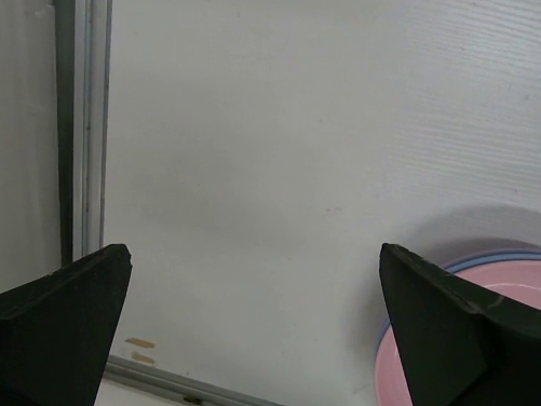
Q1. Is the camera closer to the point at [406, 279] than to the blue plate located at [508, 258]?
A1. yes

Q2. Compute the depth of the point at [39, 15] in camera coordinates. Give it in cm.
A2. approximately 37.0 centimeters

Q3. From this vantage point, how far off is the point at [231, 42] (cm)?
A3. approximately 32.0 centimeters

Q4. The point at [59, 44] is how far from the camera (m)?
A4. approximately 0.386 meters

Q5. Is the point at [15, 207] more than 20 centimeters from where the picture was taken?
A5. yes

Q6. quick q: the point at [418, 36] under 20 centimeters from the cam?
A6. no

